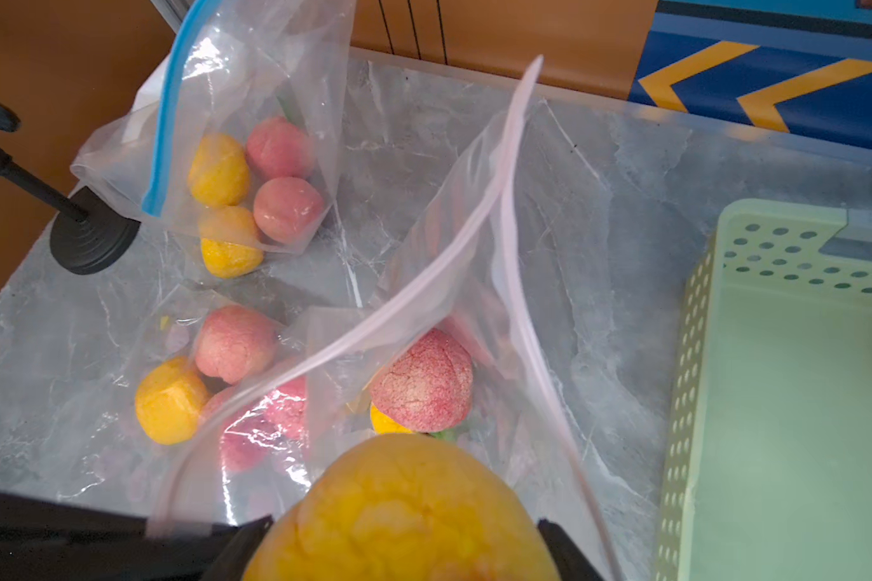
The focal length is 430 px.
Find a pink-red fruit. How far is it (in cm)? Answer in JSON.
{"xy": [424, 381], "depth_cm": 24.2}
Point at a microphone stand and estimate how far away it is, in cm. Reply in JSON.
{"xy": [92, 239], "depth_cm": 48.9}
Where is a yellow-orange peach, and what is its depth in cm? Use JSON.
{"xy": [401, 580], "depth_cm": 6.9}
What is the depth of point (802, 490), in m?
0.278
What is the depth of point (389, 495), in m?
0.076
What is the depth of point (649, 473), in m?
0.304
